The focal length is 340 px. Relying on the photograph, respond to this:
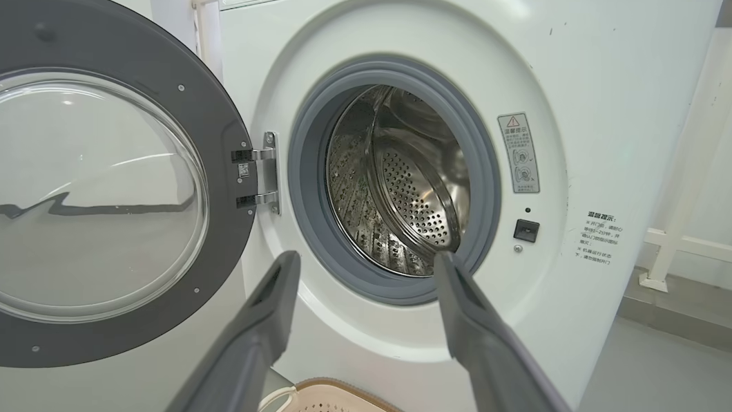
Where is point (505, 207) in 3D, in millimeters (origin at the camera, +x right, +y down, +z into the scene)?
(148, 1, 369)

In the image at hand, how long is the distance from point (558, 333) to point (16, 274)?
596mm

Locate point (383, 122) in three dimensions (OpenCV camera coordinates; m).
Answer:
(0.037, -0.187, 0.762)

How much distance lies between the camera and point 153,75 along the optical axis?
1.306ft

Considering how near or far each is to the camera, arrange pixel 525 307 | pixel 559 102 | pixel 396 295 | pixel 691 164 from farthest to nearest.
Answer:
pixel 691 164, pixel 396 295, pixel 525 307, pixel 559 102

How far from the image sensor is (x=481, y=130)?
362 mm

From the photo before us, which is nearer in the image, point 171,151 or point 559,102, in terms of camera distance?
point 559,102

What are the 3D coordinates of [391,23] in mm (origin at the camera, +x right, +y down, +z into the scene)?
(27, -206, 380)

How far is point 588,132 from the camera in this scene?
0.295m

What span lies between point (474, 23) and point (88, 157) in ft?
1.455

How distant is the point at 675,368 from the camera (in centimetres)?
84.0

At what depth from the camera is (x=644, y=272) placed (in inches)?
39.89

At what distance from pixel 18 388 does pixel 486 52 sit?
103.1 cm

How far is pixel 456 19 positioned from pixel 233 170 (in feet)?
1.185

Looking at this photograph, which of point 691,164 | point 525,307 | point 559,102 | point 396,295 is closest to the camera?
point 559,102

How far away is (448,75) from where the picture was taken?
0.364 m

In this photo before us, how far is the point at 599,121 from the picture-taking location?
28.8 cm

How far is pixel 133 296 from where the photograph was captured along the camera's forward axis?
0.447 m

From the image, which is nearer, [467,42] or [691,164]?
[467,42]

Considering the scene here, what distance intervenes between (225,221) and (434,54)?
1.237ft

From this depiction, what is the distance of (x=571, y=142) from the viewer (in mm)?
304

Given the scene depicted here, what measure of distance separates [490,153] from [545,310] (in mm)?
174

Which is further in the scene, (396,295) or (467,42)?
(396,295)
